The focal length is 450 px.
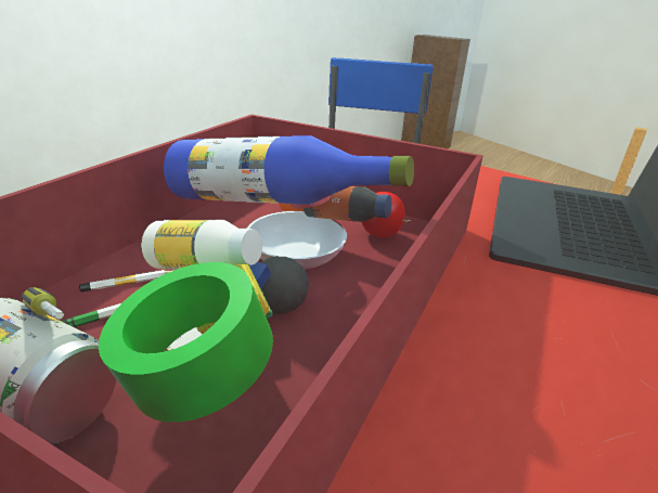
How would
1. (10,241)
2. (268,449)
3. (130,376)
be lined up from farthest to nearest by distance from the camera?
(10,241) → (130,376) → (268,449)

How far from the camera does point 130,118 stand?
8.643 feet

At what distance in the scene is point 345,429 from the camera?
0.33m

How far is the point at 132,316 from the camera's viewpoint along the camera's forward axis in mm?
320

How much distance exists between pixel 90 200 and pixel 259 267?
0.809ft

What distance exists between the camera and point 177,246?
38.2 centimetres

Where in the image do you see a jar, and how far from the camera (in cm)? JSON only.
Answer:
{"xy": [39, 370], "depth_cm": 30.8}

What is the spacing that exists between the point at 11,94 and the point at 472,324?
2.65 meters

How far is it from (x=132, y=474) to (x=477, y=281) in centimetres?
43.4

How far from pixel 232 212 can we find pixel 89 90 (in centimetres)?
224.6

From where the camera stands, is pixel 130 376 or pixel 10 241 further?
pixel 10 241

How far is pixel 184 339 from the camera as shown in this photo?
45.0cm

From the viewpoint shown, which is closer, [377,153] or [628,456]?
[628,456]

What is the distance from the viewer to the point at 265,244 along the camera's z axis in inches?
23.94

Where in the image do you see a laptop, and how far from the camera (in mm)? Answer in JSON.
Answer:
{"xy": [591, 229], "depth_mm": 697}

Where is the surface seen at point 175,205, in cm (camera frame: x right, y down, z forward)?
(-23.0, -6.1, 66.9)

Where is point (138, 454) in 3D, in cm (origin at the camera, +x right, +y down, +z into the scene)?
(-14.4, 15.8, 33.9)

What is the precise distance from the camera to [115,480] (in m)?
0.32

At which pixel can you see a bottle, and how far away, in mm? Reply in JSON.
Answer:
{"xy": [198, 244], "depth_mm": 372}

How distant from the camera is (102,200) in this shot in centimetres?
55.3

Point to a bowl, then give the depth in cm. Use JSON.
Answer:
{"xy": [299, 237], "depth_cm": 63.4}
